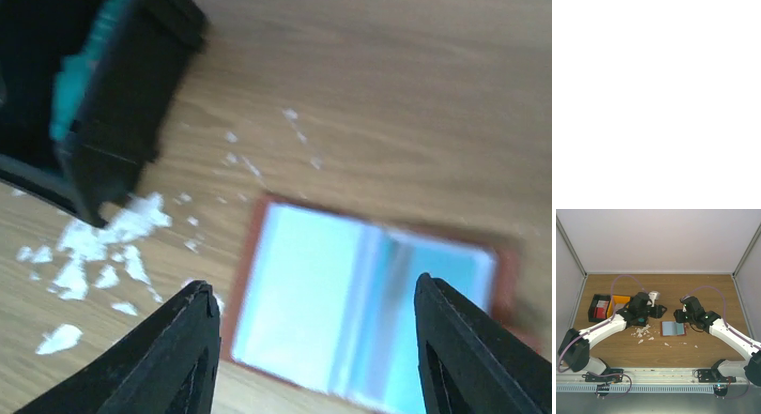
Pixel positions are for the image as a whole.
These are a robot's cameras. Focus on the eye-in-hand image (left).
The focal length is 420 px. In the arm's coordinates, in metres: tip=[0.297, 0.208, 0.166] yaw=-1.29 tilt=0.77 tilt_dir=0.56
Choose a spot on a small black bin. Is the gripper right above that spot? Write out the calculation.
Small black bin: at (133, 114)
Where the gripper would land: (386, 287)
Offset right in the picture ≈ -0.159 m
Offset up in the picture ≈ 0.110 m
Picture right, in the arm's axes = (cos(yaw), sin(yaw)) = (cos(-1.29), sin(-1.29)) = (0.277, -0.961)
Picture up, in the arm's axes = (-sin(yaw), cos(yaw)) = (0.961, 0.277)
Move = offset right × picture right + offset up × picture up = -0.159 × (0.277, -0.961) + 0.110 × (0.961, 0.277) = (0.062, 0.183) m
Goal = tip + move = (0.297, 0.208) + (0.062, 0.183) = (0.359, 0.391) m
Length of the move = √(0.062² + 0.183²) = 0.193 m
Lined up (within 0.02 m)? 0.193 ≥ 0.02, so no
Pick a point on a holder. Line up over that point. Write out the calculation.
Holder: at (127, 82)
Where the gripper would land: (386, 287)
Offset right in the picture ≈ -0.151 m
Offset up in the picture ≈ 0.125 m
Picture right, in the arm's axes = (cos(yaw), sin(yaw)) = (cos(-1.29), sin(-1.29)) = (0.277, -0.961)
Picture up, in the arm's axes = (-sin(yaw), cos(yaw)) = (0.961, 0.277)
Move = offset right × picture right + offset up × picture up = -0.151 × (0.277, -0.961) + 0.125 × (0.961, 0.277) = (0.078, 0.180) m
Goal = tip + move = (0.297, 0.208) + (0.078, 0.180) = (0.375, 0.388) m
Length of the move = √(0.078² + 0.180²) = 0.196 m
Lined up to begin with (within 0.02 m)? 0.196 ≥ 0.02, so no
